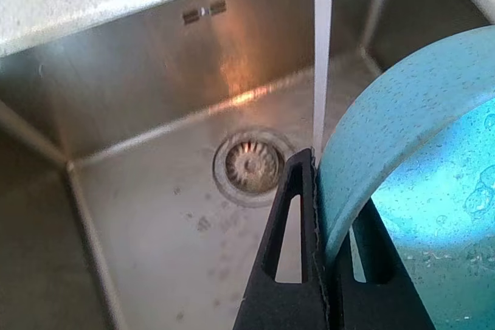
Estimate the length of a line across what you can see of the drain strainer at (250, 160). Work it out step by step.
True span ≈ 12.1 cm
Edge pixels: (233, 201), (265, 128)
Apparent span = √((265 − 233)² + (201 − 128)²) = 80 px
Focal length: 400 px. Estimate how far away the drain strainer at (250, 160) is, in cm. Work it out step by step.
Distance = focal length × true span ÷ apparent span = 400 × 12.1 ÷ 80 = 60.5 cm
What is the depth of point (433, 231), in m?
0.16
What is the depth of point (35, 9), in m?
0.38
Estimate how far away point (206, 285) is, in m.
0.51
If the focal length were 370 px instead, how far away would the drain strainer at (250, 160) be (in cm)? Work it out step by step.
Distance = focal length × true span ÷ apparent span = 370 × 12.1 ÷ 80 = 56.0 cm
